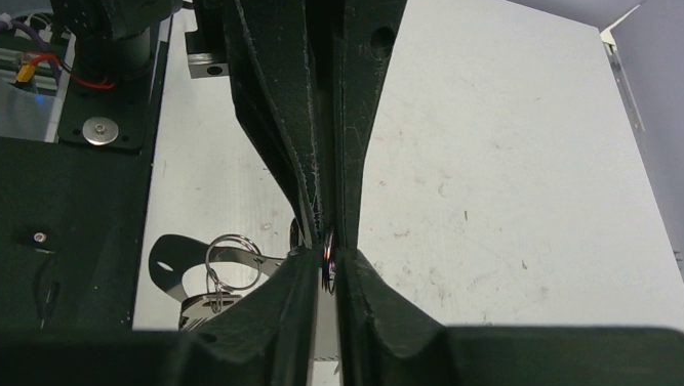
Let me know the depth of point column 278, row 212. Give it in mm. 441
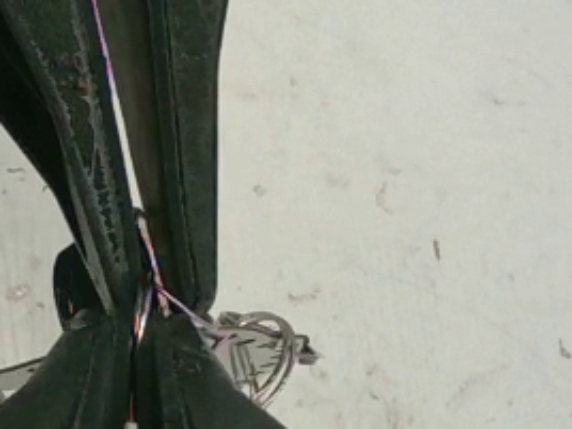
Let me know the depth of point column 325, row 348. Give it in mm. 477
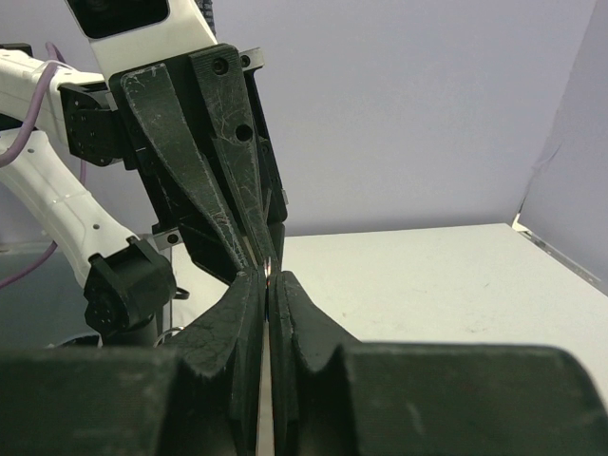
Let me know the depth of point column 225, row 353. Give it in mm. 75
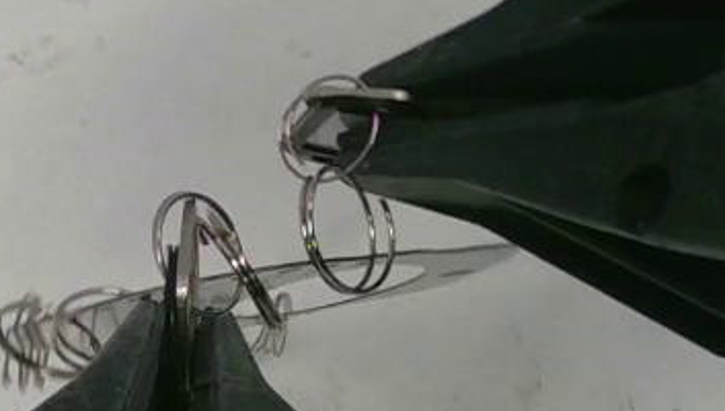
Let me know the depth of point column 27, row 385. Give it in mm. 334
